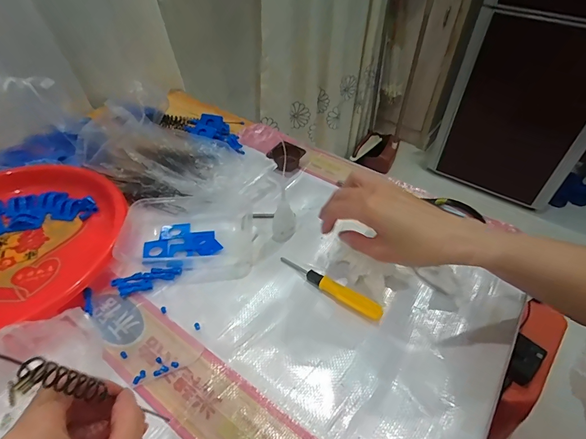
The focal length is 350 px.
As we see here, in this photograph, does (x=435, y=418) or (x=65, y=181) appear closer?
(x=435, y=418)

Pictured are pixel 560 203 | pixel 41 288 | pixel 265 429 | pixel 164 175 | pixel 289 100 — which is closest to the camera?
pixel 265 429

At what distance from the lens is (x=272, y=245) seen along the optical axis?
48.5cm

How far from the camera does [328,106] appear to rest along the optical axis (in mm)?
1530

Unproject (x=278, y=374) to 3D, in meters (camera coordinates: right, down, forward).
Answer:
(-0.015, 0.162, 0.363)

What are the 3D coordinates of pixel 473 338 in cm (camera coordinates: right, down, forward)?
(20.5, 13.5, 39.4)

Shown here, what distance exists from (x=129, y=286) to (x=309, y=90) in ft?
3.872

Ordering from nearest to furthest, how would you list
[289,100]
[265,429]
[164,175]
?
1. [265,429]
2. [164,175]
3. [289,100]

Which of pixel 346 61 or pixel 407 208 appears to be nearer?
pixel 407 208

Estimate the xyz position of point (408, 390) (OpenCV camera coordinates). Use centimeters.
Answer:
(11.8, 17.5, 35.5)

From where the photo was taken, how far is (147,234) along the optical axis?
0.498 meters

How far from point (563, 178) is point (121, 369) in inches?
101.51

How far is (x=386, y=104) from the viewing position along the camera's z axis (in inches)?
81.07

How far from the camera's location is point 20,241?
0.480 m

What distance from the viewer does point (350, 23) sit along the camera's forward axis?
4.339ft

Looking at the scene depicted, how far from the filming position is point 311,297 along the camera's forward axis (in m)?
0.425

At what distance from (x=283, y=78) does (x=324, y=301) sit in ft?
3.388

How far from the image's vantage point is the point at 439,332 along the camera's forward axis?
400 millimetres

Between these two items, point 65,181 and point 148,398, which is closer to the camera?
point 148,398

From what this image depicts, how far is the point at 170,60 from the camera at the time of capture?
0.757 meters

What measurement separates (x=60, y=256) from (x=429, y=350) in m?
0.477

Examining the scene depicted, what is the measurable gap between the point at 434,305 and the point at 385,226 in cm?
15.9

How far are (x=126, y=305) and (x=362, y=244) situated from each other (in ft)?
0.944
